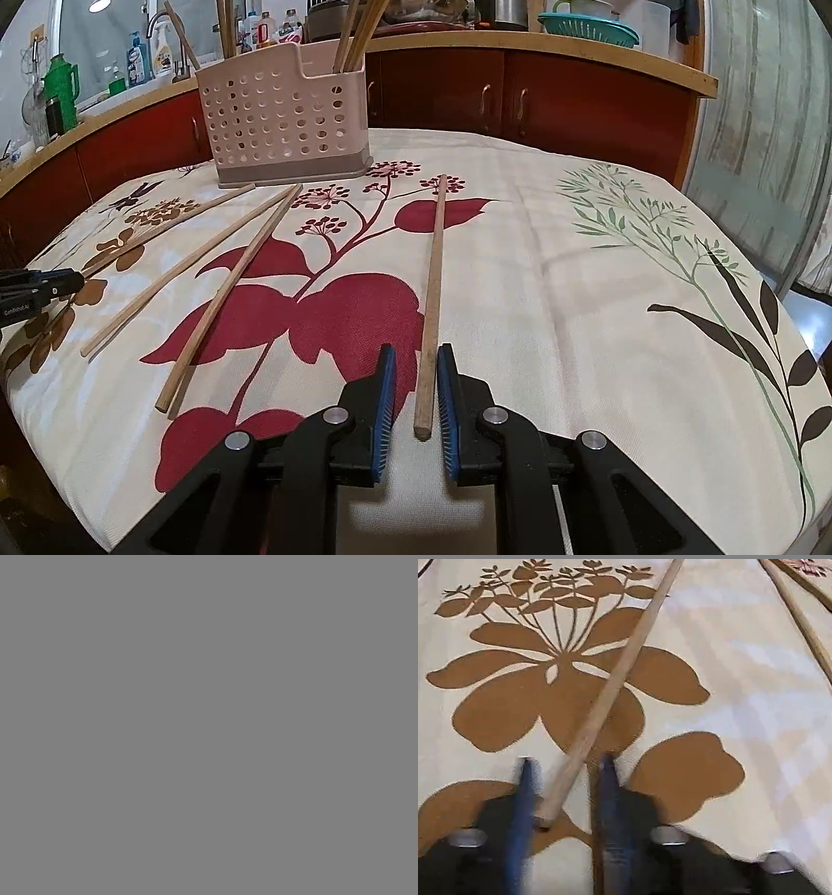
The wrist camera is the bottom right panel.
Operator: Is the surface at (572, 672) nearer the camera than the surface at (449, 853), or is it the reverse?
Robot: The surface at (449, 853).
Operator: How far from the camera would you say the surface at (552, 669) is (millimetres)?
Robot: 166 mm.
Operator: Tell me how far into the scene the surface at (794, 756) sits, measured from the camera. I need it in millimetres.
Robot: 146 mm.
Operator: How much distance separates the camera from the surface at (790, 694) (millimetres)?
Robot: 167 mm.
